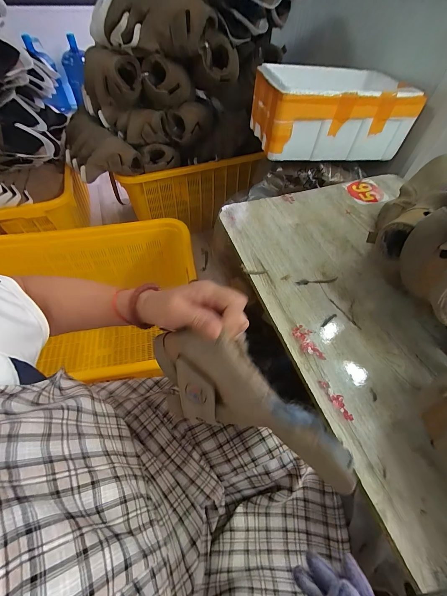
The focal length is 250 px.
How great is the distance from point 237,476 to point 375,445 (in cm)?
20.6

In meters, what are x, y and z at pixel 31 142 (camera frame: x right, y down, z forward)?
(-0.737, -0.596, 0.969)

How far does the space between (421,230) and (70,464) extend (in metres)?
0.555

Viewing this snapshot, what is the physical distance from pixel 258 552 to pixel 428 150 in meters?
1.025

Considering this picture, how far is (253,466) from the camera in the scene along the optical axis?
0.368 metres

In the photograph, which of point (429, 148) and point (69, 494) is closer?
point (69, 494)

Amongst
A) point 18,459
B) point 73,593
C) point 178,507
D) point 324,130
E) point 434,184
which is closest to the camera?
point 73,593

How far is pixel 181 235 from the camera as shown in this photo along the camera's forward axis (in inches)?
35.36

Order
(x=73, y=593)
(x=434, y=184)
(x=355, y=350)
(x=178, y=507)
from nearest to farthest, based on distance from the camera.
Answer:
1. (x=73, y=593)
2. (x=178, y=507)
3. (x=355, y=350)
4. (x=434, y=184)

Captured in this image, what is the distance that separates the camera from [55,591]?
134mm

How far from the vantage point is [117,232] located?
847 mm

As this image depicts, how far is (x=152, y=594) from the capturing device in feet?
0.589

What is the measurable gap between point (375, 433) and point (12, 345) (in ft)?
1.539

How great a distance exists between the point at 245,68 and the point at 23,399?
4.441ft

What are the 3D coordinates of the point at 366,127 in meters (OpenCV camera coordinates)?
(0.400, -0.478, 0.705)

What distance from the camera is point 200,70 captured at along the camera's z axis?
0.899m

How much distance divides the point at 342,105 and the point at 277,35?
2.538 feet

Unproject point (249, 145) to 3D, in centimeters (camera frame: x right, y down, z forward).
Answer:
(11.5, -67.5, 111.3)

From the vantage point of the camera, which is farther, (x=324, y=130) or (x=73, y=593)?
(x=324, y=130)

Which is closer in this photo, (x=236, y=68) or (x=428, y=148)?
(x=428, y=148)

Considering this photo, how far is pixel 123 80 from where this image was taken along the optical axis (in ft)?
2.763

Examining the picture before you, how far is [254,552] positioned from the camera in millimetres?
358

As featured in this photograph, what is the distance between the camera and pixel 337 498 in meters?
0.368
